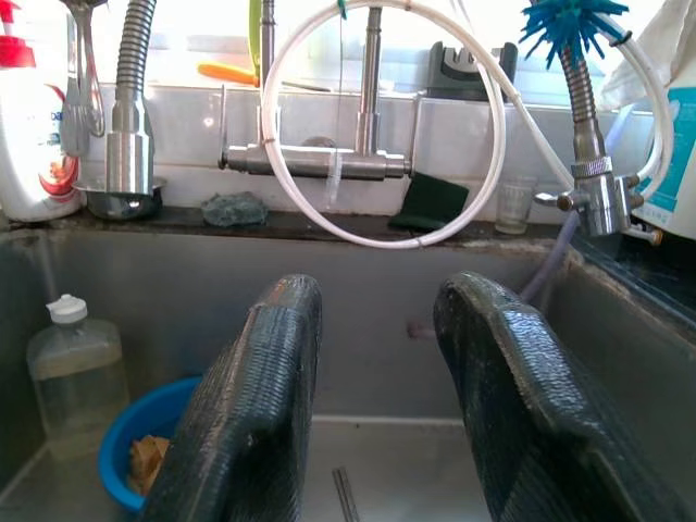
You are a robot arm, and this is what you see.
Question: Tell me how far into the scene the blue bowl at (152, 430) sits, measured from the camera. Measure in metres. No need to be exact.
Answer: Approximately 0.44 metres.

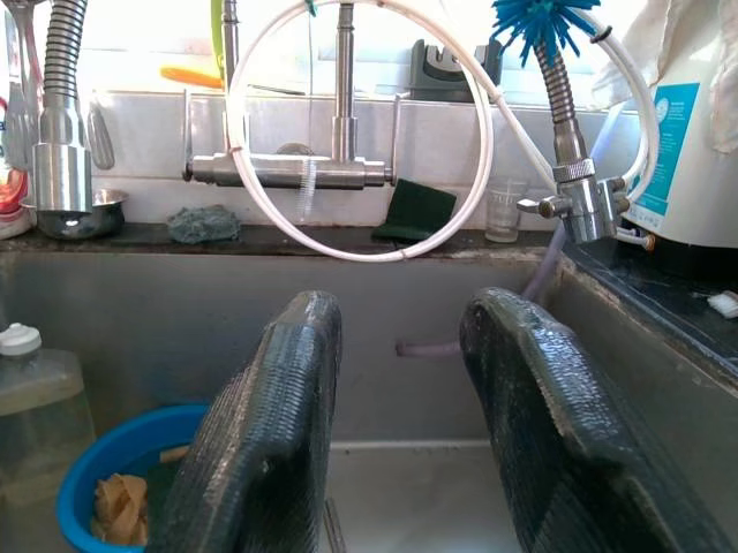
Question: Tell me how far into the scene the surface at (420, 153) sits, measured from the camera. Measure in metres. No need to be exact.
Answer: Approximately 0.45 metres.

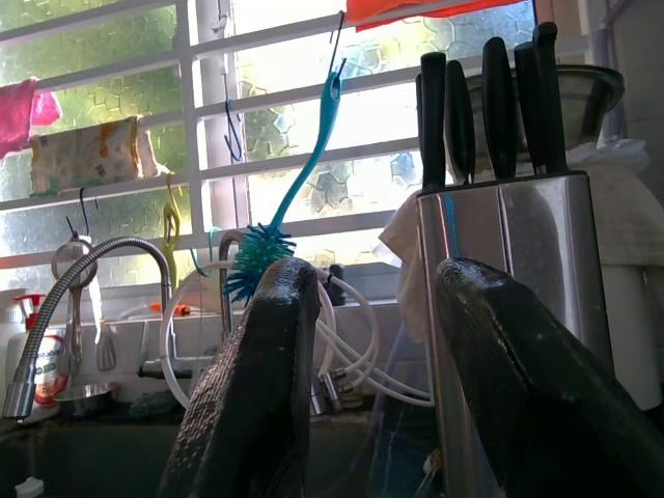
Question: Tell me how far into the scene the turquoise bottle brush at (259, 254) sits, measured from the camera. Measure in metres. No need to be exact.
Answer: Approximately 0.43 metres.

